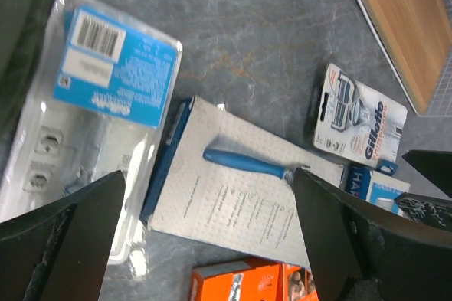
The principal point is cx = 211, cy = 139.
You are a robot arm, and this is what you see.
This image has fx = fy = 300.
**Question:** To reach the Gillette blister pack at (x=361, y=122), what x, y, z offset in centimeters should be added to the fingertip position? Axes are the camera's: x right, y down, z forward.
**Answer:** (20.2, -4.0, 25.0)

